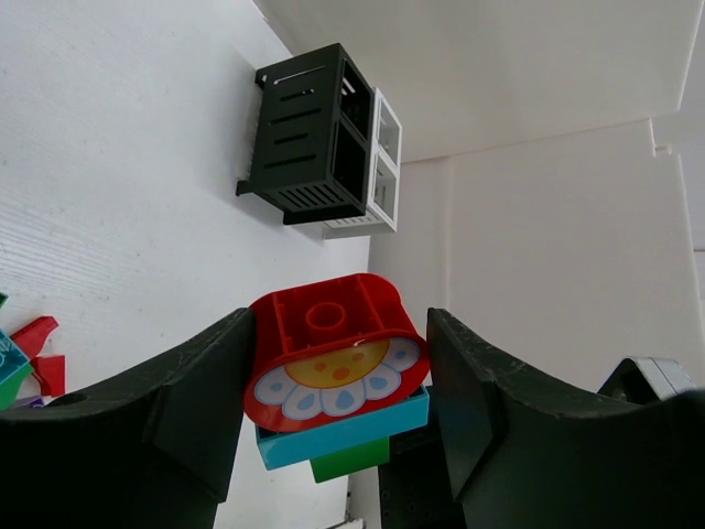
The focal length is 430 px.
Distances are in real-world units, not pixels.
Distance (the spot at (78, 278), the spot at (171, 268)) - 9.5 cm.
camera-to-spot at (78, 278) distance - 36.1 cm.
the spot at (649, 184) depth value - 74.1 cm.
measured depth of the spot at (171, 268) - 44.5 cm.
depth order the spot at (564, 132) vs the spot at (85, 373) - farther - The spot at (564, 132).
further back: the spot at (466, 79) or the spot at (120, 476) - The spot at (466, 79).
